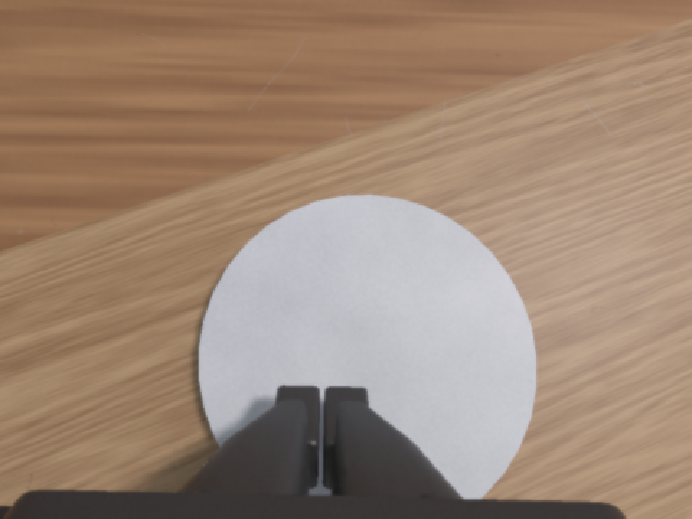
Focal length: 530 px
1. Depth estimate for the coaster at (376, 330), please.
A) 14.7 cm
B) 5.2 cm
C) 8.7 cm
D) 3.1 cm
A
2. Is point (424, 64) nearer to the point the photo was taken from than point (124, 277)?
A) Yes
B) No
B
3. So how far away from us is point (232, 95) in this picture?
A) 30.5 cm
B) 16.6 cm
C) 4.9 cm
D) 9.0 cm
B
